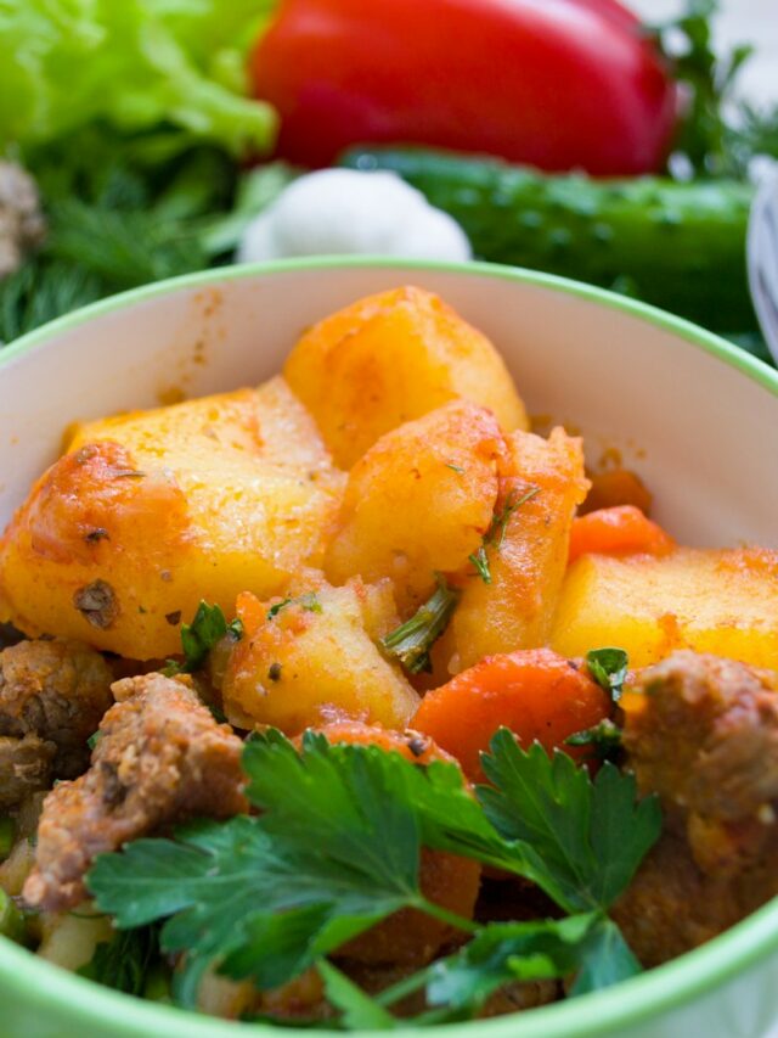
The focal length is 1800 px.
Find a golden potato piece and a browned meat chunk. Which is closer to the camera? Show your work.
Golden potato piece: pixel (395, 370), depth ≈ 30.1 cm
Browned meat chunk: pixel (136, 784), depth ≈ 23.5 cm
Compare the depths: 23.5 < 30.1
Answer: browned meat chunk
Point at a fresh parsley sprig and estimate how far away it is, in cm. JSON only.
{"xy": [373, 867], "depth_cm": 22.6}
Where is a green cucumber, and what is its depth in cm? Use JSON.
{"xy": [596, 228], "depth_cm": 45.6}
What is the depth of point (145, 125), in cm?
50.0
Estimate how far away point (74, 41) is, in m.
0.475
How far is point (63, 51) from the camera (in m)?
0.476
